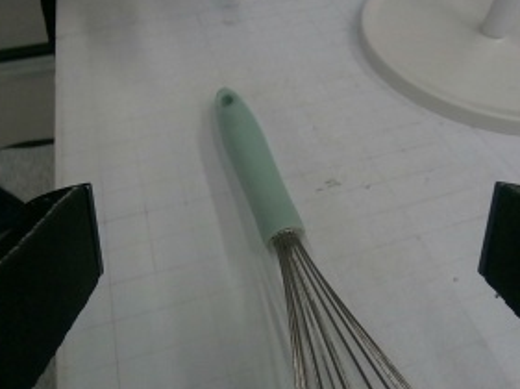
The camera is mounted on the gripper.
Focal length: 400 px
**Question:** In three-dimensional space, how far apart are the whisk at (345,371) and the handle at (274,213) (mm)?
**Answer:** I get 78 millimetres.

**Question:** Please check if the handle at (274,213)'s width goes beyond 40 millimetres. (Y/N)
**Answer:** N

